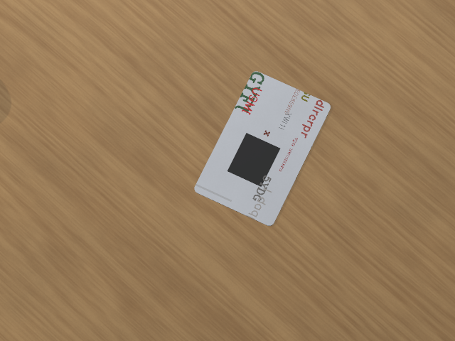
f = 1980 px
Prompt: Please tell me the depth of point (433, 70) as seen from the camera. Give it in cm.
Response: 123

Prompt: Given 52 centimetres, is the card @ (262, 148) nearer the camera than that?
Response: no

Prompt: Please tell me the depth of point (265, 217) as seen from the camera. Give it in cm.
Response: 121

